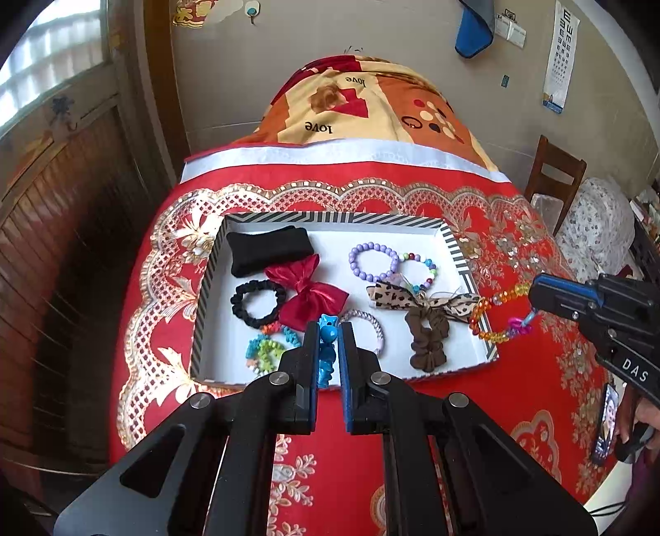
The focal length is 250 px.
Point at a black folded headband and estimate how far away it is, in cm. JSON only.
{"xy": [268, 250], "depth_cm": 30.3}
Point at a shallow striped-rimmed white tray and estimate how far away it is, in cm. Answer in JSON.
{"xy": [452, 243], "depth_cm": 33.6}
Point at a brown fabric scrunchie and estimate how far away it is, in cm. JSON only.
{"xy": [427, 334], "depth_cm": 25.8}
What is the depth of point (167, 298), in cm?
28.3
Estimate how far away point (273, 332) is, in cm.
26.3
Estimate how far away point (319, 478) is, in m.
0.182
